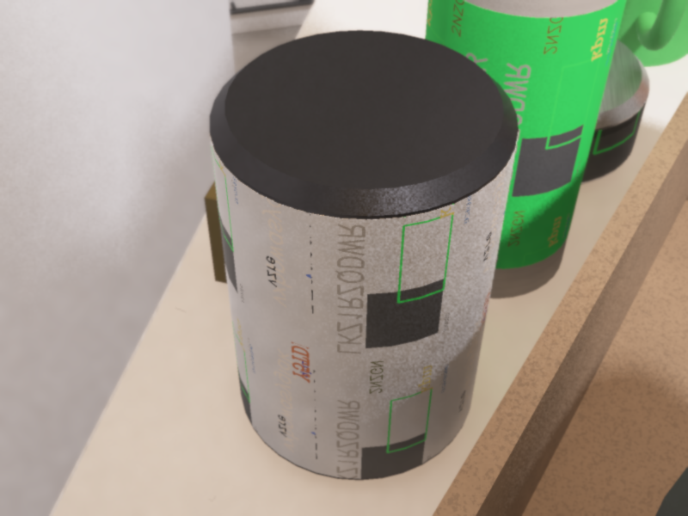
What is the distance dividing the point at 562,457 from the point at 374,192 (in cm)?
12.2

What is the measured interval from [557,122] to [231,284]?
0.109 meters

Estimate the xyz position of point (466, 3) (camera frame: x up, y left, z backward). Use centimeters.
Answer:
(7.1, -3.4, -24.7)

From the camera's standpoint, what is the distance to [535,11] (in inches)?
9.42

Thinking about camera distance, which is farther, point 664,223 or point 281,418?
point 664,223

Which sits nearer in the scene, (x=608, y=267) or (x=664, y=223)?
(x=608, y=267)

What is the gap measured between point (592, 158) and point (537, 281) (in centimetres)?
6.4

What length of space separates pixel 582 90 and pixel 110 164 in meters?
0.540

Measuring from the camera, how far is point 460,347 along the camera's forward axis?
234 mm

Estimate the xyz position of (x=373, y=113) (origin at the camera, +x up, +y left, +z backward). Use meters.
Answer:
(0.034, -0.007, -0.208)

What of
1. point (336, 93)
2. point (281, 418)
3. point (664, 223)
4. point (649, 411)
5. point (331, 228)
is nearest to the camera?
point (331, 228)

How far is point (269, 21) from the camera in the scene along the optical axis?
1680 millimetres

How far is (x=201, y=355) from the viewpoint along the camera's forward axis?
0.297 m

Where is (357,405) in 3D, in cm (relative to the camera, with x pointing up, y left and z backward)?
(-3.9, -0.4, -23.4)

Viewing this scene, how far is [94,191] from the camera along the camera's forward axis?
2.334 ft

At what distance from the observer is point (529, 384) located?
195 mm

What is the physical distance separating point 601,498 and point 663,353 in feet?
0.207

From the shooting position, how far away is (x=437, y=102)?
0.211 m

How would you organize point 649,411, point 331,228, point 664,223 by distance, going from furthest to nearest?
point 664,223 → point 649,411 → point 331,228

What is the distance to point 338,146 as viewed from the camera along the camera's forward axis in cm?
19.9

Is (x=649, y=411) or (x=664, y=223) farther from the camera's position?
(x=664, y=223)

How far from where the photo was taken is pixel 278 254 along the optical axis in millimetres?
203

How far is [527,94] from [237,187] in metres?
0.101
